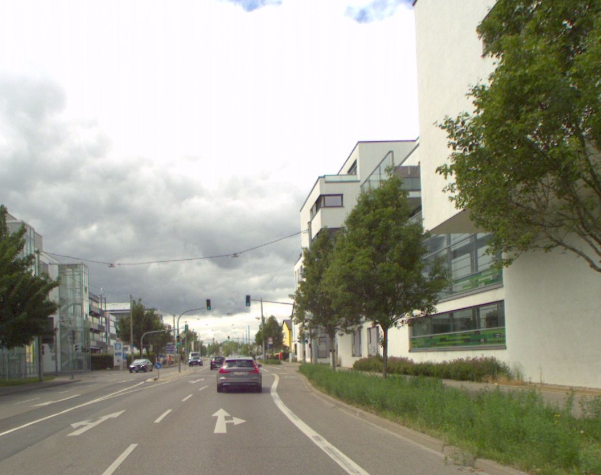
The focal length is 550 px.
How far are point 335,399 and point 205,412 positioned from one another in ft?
15.0

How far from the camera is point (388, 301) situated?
61.9 feet

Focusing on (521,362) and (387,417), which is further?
(521,362)

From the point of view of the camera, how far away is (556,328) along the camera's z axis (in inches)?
849

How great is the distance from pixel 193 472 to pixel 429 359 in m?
28.5

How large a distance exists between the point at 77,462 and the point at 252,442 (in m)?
3.10

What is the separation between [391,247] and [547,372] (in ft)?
28.2

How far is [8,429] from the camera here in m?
10.8

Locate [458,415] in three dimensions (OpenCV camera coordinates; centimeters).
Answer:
(254, 288, 911)

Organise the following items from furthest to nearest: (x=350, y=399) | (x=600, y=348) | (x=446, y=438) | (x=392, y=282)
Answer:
(x=600, y=348) → (x=392, y=282) → (x=350, y=399) → (x=446, y=438)

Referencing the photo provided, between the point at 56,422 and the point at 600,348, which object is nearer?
the point at 56,422

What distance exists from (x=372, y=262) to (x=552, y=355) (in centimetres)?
916

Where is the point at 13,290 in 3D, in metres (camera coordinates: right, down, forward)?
(-18.41, 3.14, 33.25)

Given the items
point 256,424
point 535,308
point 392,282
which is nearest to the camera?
point 256,424

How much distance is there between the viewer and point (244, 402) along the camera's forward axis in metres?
17.0

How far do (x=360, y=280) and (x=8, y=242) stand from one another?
89.5 ft

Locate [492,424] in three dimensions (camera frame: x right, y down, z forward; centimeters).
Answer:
(258, 253, 765)

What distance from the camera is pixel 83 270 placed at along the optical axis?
70.3 meters

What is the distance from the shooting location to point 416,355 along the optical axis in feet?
116

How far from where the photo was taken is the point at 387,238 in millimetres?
19116

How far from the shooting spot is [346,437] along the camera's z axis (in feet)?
32.0

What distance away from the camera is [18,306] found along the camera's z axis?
113ft
